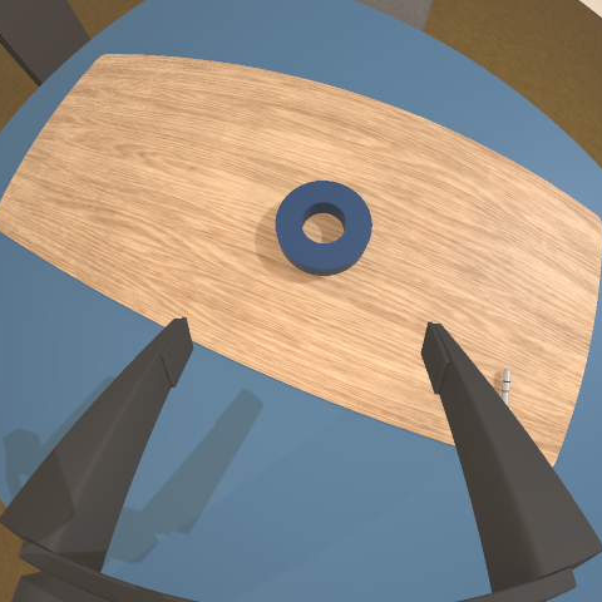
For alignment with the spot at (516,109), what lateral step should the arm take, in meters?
0.222 m to the right
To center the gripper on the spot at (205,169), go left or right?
left
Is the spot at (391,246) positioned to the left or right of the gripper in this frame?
right
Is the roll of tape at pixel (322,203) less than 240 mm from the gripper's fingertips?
yes
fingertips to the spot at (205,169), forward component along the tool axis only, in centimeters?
~16.6 cm
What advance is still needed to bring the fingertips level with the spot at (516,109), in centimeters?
~24.1 cm
